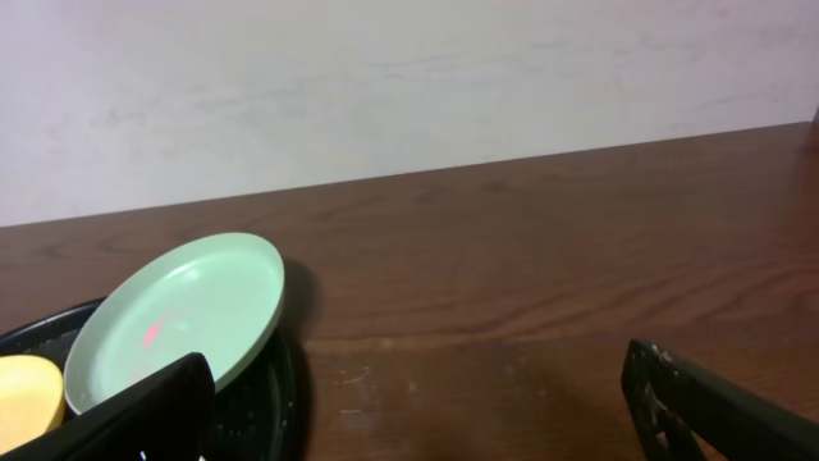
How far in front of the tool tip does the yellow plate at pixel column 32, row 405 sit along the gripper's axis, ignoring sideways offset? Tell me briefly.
Something like 16.1 centimetres.
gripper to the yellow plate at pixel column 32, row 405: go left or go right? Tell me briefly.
Left, as far as I can tell.
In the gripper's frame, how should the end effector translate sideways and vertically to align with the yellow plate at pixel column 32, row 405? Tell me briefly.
Move 29.1 centimetres left and 18.7 centimetres down.
